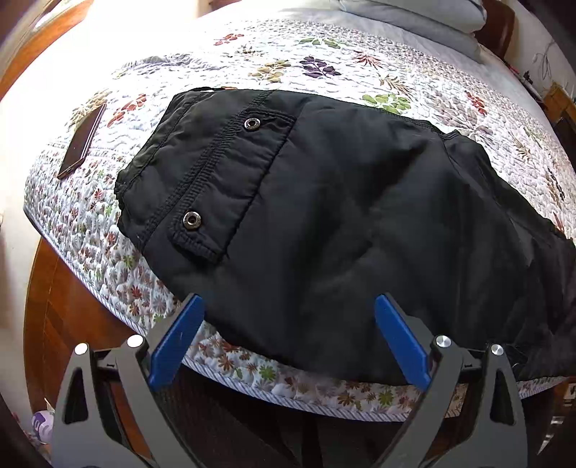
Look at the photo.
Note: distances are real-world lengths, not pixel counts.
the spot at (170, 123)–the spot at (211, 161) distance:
7 centimetres
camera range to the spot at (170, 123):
15 centimetres
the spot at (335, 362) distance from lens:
11 centimetres
